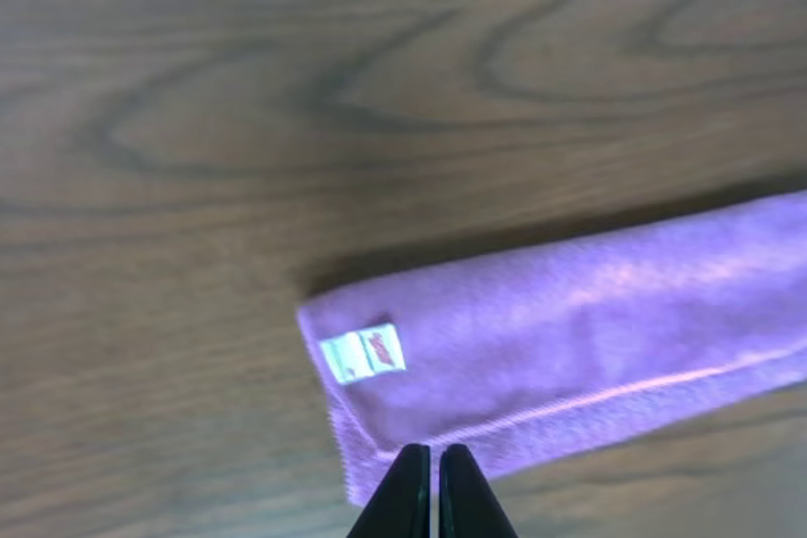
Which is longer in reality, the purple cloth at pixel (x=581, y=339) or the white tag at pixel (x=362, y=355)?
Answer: The purple cloth
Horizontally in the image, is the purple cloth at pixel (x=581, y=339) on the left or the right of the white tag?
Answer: Right
